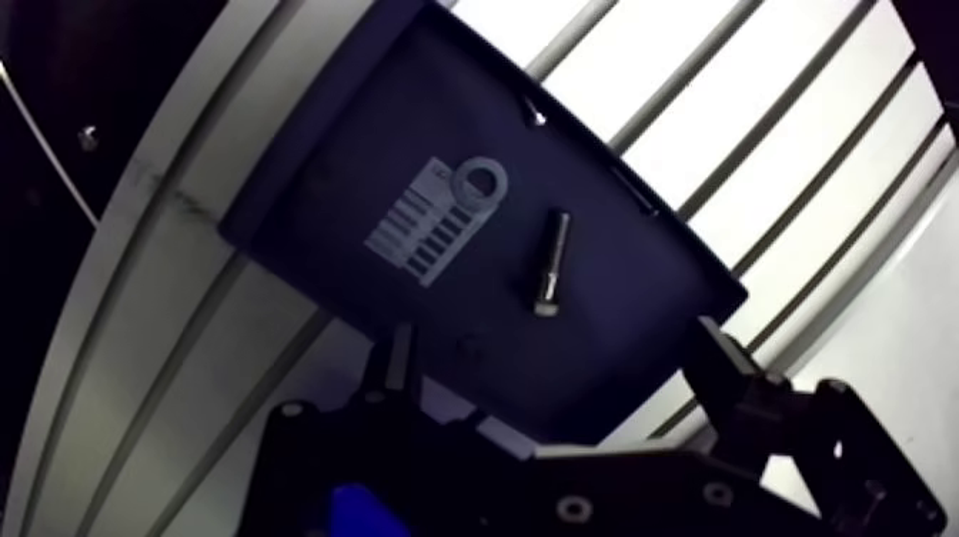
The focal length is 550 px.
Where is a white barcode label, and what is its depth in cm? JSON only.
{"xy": [441, 209], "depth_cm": 23.6}
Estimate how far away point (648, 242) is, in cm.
24.7
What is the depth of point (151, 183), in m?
0.229
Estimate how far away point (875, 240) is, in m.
0.262
